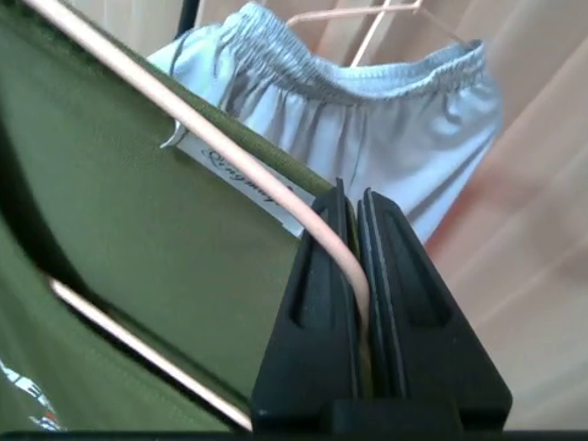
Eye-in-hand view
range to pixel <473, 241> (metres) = 0.651
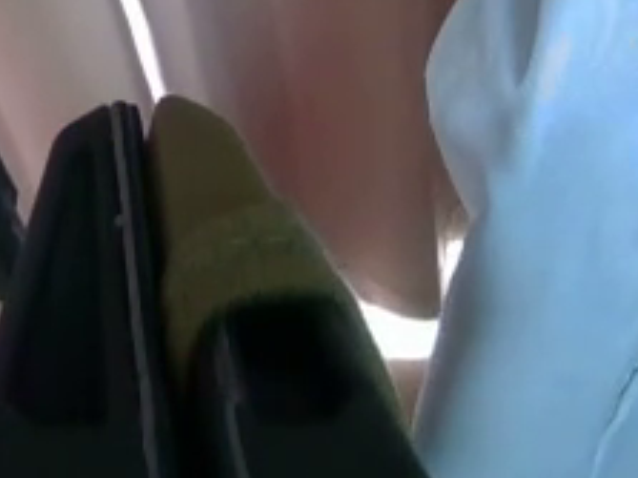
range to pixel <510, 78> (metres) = 0.169
